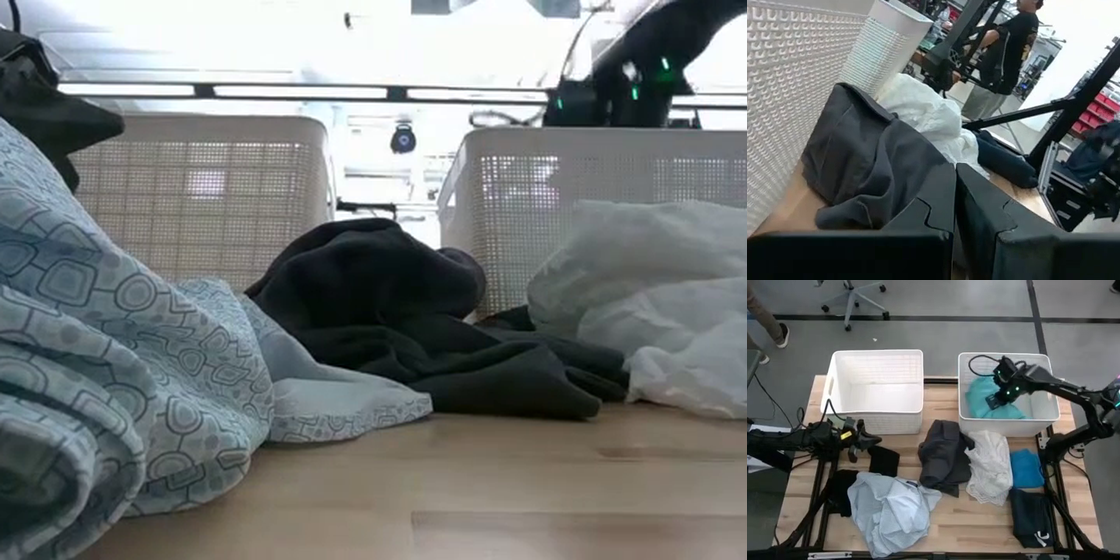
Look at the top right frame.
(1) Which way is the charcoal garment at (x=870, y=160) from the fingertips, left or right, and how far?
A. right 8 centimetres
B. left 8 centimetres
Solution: B
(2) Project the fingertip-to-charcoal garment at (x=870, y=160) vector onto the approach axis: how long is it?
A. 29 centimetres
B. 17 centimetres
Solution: B
